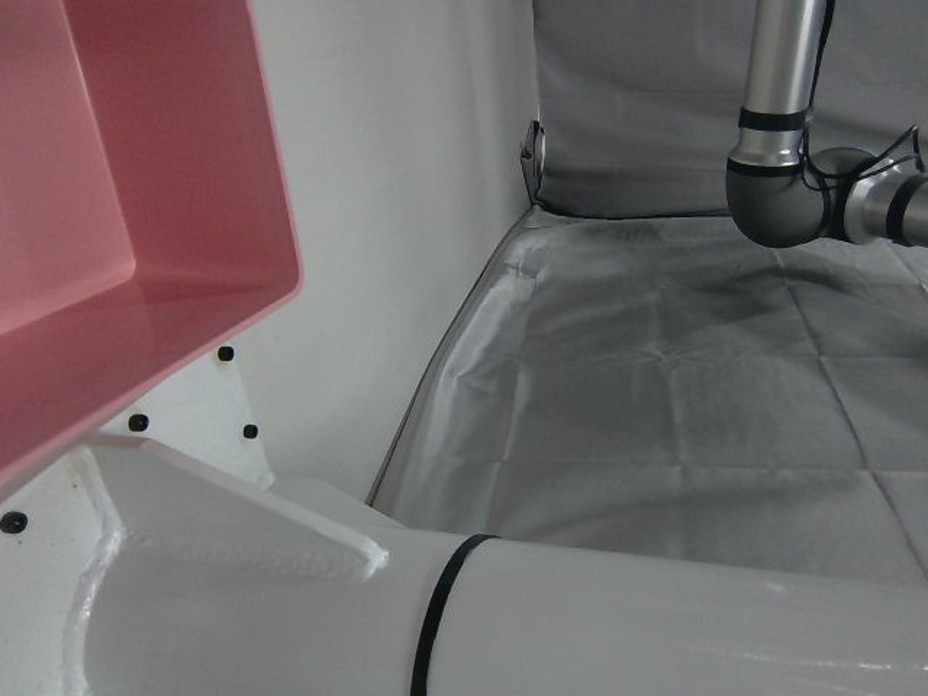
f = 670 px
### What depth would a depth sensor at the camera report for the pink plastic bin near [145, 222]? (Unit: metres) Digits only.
0.361

